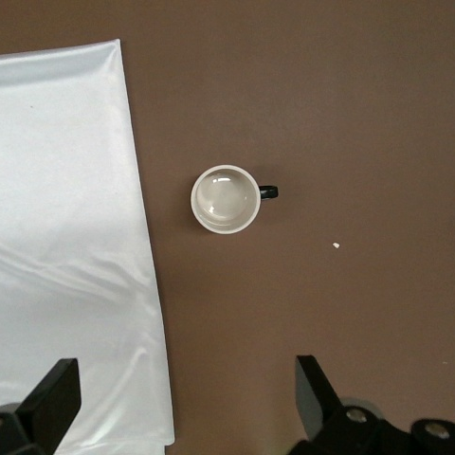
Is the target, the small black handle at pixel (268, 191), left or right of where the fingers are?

right

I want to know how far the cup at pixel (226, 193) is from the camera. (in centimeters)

58.0 centimeters

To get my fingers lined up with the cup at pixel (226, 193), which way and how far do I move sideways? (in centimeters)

right by 3.6 centimeters

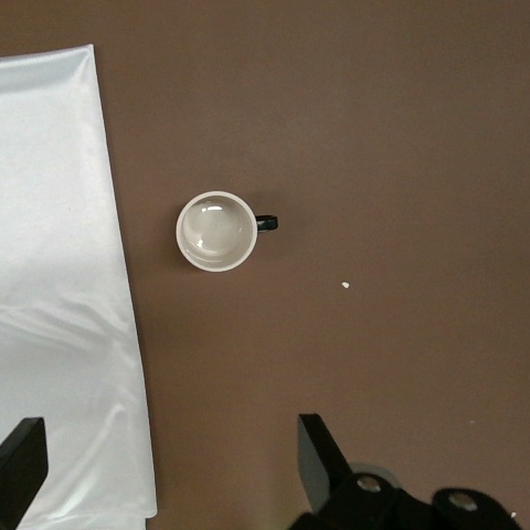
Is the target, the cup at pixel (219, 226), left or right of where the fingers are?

right

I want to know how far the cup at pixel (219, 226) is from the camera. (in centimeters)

58.0 centimeters

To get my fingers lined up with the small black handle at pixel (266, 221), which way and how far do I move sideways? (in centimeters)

right by 9.9 centimeters

